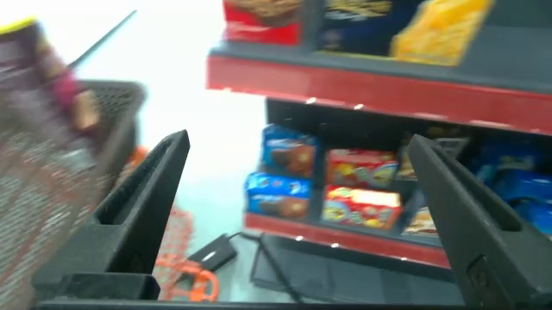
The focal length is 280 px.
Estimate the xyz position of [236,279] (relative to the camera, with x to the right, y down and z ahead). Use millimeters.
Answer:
(-134, 431, 1035)

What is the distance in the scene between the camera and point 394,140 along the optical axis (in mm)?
665

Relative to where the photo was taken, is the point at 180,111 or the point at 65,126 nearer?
the point at 65,126

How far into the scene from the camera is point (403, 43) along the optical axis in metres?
0.315

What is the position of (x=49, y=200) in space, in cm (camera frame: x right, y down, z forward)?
(-30.0, 5.4, 38.4)

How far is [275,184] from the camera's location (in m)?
0.617

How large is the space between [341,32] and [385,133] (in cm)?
39.8

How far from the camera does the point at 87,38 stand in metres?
1.901

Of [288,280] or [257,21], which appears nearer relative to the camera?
[257,21]

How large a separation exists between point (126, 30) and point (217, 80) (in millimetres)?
2267

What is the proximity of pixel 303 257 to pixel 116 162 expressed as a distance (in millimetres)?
803

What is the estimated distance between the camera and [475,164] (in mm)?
640

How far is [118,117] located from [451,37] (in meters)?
0.434

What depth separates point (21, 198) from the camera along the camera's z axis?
39.0 centimetres

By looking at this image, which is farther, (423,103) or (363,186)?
(363,186)

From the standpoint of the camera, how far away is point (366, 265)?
3.285 ft

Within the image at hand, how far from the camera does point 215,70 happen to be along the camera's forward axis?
1.168 feet
